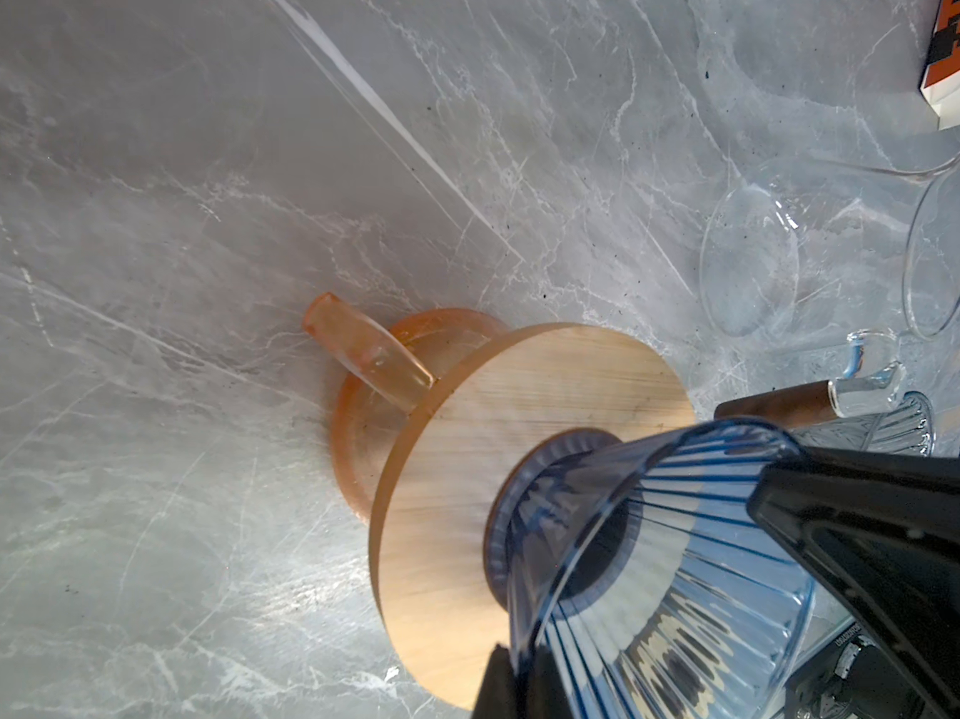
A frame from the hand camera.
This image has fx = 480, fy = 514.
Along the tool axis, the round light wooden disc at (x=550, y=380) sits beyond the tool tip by 6cm.
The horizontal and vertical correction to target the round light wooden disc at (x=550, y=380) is 1cm to the right and 3cm up.
